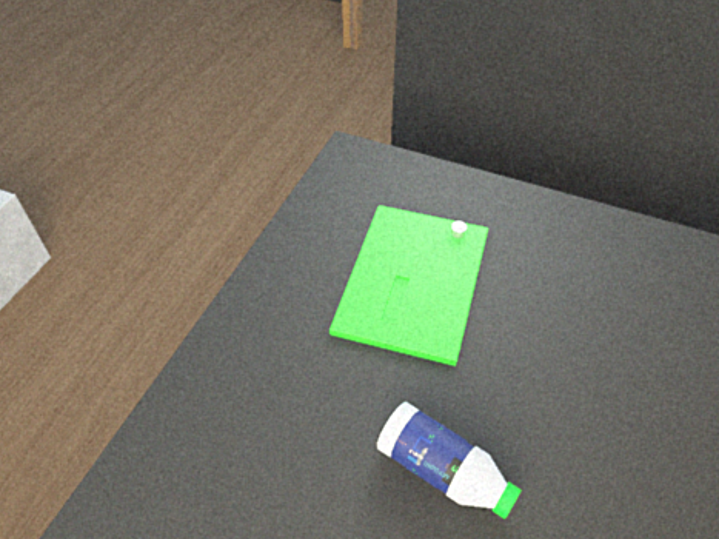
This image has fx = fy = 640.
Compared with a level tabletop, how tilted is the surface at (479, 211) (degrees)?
0 degrees
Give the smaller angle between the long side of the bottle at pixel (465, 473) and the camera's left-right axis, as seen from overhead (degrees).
36 degrees
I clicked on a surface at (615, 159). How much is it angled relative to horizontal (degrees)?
90 degrees
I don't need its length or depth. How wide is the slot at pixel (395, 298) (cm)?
1.8 cm
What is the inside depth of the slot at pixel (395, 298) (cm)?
0.5 cm
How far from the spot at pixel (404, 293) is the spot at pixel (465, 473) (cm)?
25.3 cm
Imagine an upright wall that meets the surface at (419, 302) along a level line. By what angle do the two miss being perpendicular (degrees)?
0 degrees
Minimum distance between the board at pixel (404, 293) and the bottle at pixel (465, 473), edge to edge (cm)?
8.1 cm
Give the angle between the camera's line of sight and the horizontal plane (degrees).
50 degrees
